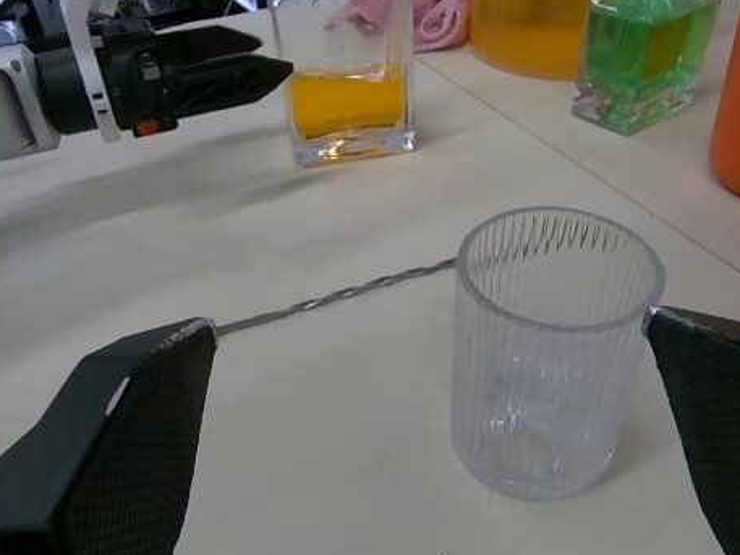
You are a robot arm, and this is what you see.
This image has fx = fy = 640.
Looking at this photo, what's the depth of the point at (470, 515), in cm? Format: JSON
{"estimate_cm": 24}
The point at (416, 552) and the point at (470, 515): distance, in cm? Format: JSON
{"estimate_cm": 3}
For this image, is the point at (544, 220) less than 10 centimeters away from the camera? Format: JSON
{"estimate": false}
